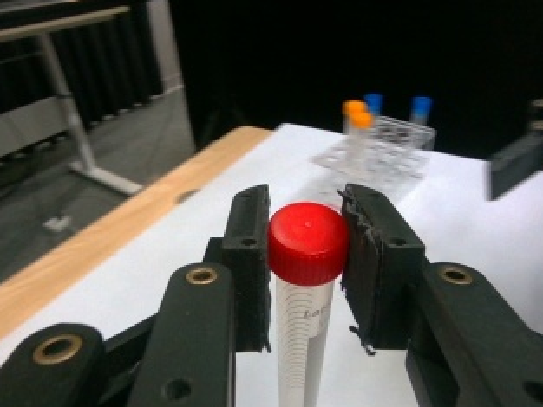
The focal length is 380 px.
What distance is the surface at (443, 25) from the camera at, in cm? 86.1
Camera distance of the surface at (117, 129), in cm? 227.1
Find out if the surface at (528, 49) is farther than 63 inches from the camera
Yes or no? No.
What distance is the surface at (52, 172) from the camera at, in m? 1.881
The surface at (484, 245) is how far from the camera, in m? 0.407
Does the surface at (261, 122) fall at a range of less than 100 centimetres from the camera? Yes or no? No.
